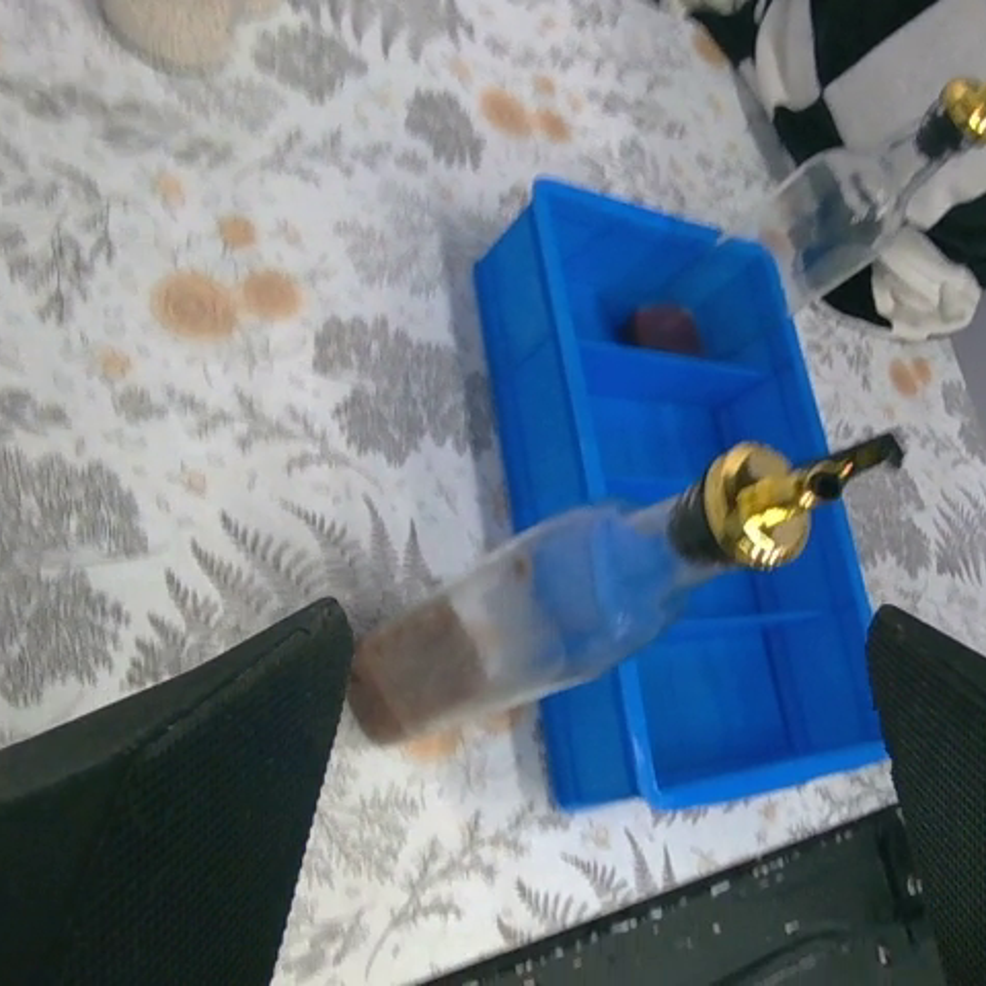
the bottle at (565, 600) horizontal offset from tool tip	Left 1.6 centimetres.
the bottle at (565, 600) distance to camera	28.1 centimetres.
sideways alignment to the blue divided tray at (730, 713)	Right 6.9 centimetres.
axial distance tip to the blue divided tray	17.3 centimetres.
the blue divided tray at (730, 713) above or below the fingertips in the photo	Below.
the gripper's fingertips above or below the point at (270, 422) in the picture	Below.
